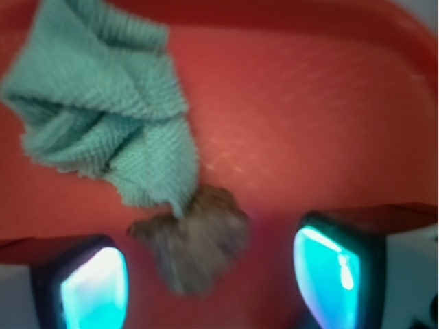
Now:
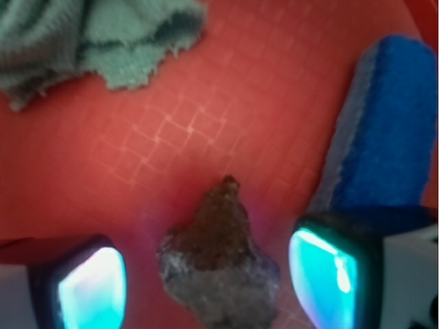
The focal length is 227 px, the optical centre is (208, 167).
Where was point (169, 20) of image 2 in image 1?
moved
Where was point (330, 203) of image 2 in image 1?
on the gripper
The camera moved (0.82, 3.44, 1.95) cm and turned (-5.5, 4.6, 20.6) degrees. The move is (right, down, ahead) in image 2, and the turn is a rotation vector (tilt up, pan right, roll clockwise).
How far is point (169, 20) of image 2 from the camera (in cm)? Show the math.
Match in image 1: it moved, so can't triangulate
Depth by eye ≈ 6.6 cm
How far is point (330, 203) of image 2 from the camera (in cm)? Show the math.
Match in image 1: it moves with the camera, so can't triangulate
Depth by eye ≈ 6.2 cm
